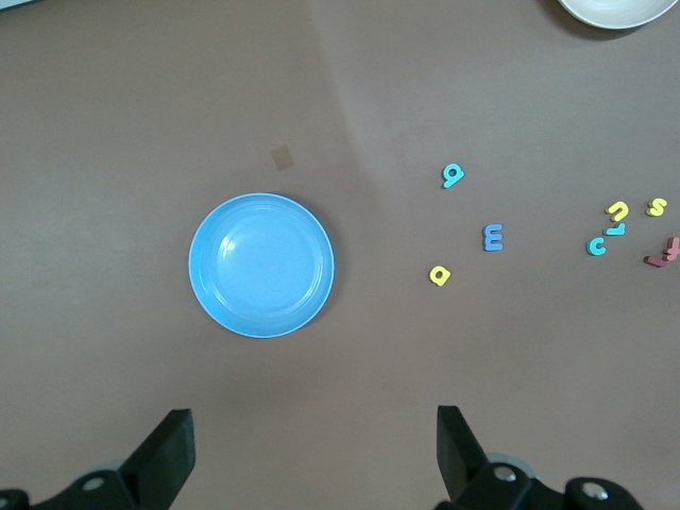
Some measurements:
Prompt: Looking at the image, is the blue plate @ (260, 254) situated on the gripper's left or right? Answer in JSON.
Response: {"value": "left"}

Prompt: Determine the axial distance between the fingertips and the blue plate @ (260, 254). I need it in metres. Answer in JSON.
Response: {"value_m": 0.42}

